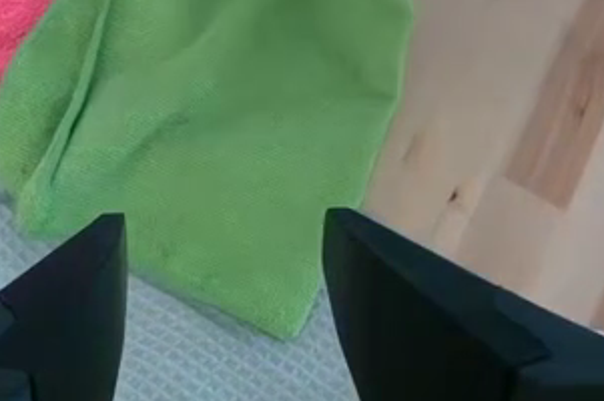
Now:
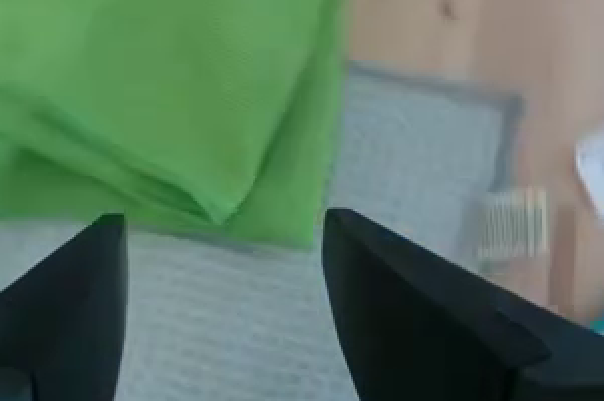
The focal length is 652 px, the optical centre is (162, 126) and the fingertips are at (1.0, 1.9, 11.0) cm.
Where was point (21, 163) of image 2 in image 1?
[87, 201]
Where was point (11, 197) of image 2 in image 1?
[73, 225]
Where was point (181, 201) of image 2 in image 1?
[196, 272]
